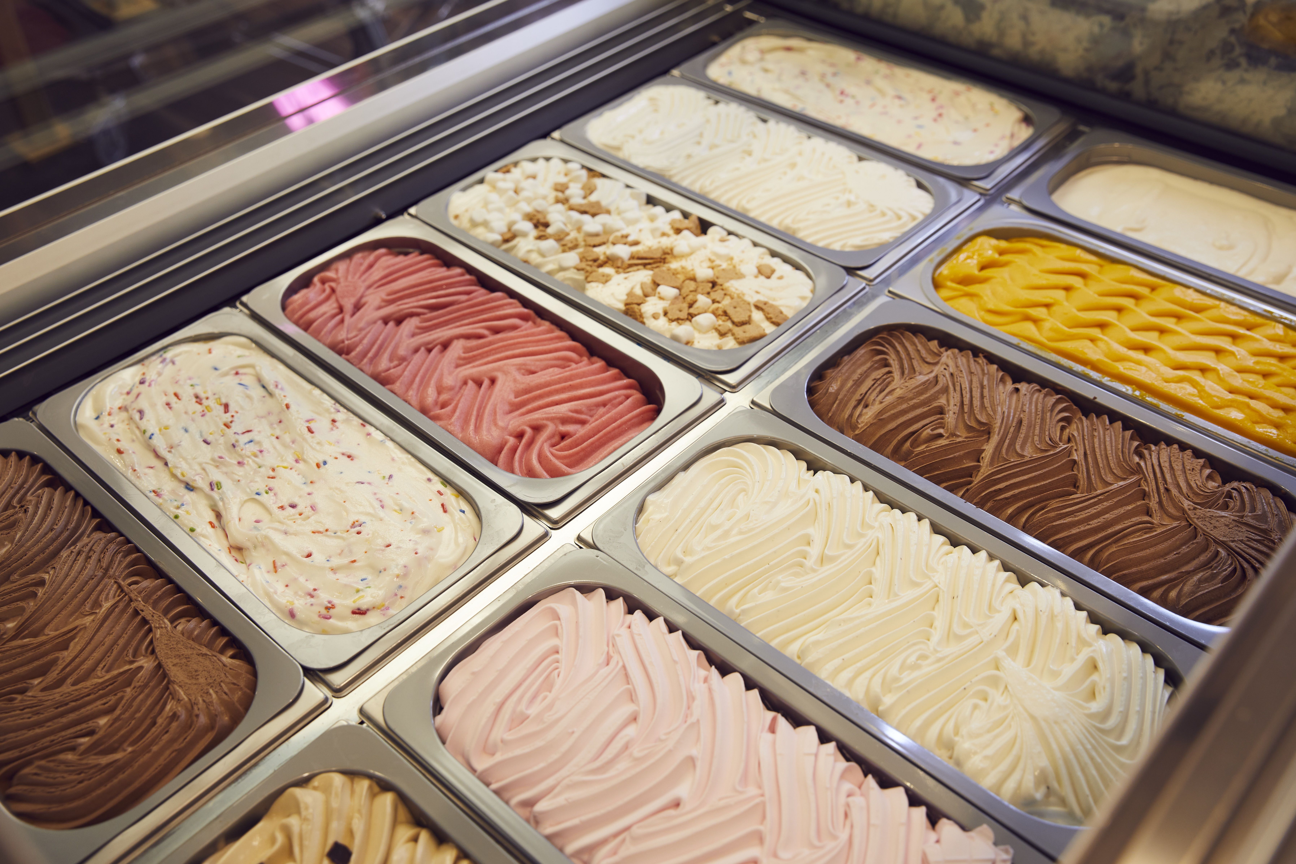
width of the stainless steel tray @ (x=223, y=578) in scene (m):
0.13
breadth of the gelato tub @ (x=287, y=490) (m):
0.13
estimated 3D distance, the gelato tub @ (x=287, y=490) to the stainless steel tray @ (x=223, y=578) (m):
0.07
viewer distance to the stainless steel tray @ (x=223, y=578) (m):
0.57
